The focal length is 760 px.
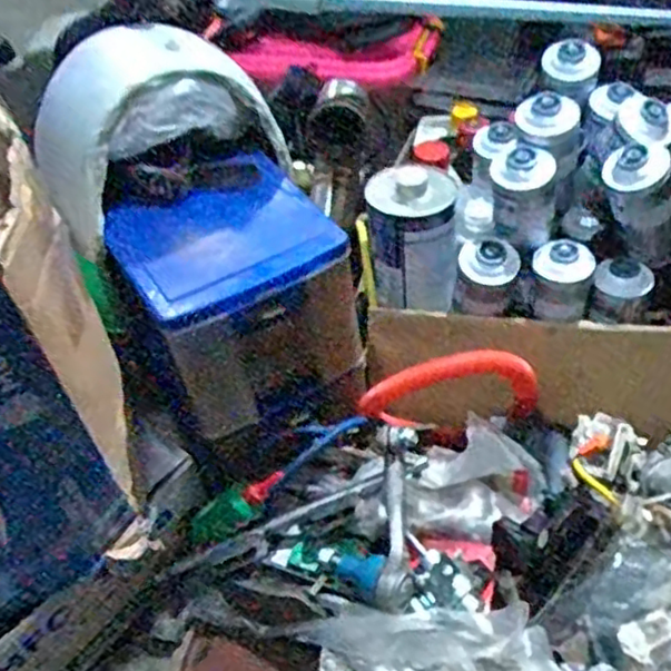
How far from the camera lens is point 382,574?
66.1cm

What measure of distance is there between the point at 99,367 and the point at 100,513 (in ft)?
0.440

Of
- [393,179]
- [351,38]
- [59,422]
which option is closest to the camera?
[59,422]

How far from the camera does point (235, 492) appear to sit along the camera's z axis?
0.741 metres

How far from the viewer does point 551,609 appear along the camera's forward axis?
0.702 m

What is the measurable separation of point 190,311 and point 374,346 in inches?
10.66

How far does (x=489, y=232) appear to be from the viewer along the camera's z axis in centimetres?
84.0

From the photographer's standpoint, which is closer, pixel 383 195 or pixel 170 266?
pixel 170 266

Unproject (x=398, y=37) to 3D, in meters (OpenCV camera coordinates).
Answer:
(0.090, -0.410, 1.070)

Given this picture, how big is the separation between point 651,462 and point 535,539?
0.169 meters

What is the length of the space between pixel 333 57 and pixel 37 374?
70.5 cm

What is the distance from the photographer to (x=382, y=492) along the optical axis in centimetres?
73.5

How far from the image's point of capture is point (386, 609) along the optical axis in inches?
26.07

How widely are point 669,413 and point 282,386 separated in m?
0.416

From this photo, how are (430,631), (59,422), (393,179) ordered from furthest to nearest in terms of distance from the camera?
(393,179) > (430,631) > (59,422)

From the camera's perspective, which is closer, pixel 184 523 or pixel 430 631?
pixel 430 631

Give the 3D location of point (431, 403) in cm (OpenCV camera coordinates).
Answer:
(10.8, 7.7, 83.6)

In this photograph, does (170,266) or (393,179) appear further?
(393,179)

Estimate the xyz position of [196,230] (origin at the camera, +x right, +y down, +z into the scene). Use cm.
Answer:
(-12.2, -9.2, 69.4)

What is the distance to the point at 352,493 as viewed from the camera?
73.6 centimetres

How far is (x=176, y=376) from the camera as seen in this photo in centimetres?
65.3

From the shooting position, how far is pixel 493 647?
611 mm

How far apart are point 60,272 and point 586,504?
1.670ft
